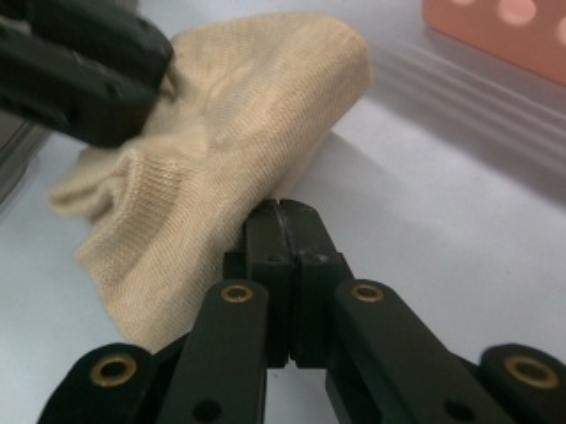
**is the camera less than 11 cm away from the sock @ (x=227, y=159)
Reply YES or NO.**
YES

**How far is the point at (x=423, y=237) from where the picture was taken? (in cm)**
11.4 cm

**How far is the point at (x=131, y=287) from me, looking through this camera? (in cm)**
8.3 cm

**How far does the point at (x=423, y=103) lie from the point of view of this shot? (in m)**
0.126 m

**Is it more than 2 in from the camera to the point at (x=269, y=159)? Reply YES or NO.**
YES

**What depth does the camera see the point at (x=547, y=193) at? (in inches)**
4.3 in

